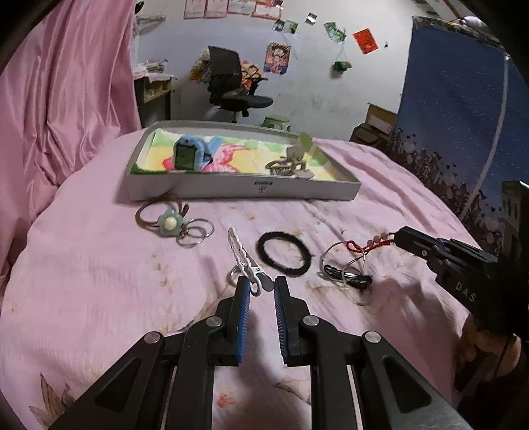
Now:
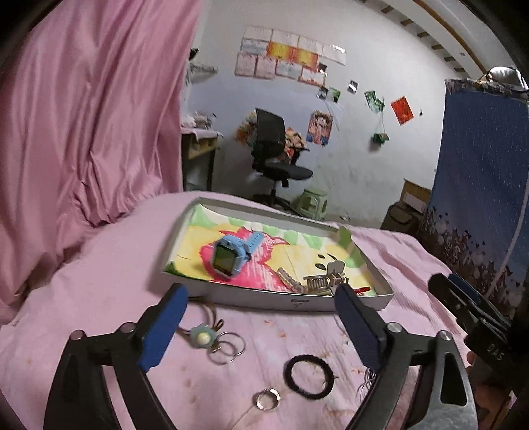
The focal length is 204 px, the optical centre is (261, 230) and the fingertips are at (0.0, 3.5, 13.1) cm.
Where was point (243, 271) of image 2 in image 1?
[206, 169]
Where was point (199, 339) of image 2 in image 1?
[166, 224]
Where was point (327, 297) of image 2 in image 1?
[290, 179]
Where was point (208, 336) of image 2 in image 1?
[174, 220]
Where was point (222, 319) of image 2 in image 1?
[187, 204]
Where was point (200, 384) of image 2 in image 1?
[170, 266]
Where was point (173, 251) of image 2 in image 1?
[137, 163]
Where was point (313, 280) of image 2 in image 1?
[276, 169]
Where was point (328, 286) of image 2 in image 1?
[290, 170]
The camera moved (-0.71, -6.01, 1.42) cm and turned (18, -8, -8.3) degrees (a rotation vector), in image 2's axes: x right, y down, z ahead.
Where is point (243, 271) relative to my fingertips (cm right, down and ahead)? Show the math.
Match in image 1: (206, 169)
Lens distortion: too large to triangulate
Depth ≈ 28.9 cm
Right of the camera = (x - centre x) · depth / focal length = (243 - 261) · 28.9 / 204 = -2.5 cm
Down from the camera = (y - centre y) · depth / focal length = (271 - 230) · 28.9 / 204 = 5.8 cm
Offset = (right, down, depth) - fingertips = (-2.5, 5.8, 28.9) - (0.0, 3.5, 13.1) = (-2.5, 2.3, 15.8) cm
Between the fingers? no
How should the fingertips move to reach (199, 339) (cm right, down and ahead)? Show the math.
Match in image 1: (166, 224)
Lens distortion: too large to triangulate
Depth ≈ 15.9 cm
Right of the camera ≈ -5.6 cm
Down from the camera ≈ 9.9 cm
Offset = (right, down, depth) - fingertips = (-5.6, 9.9, 15.9) - (0.0, 3.5, 13.1) = (-5.6, 6.4, 2.8) cm
Between the fingers? no
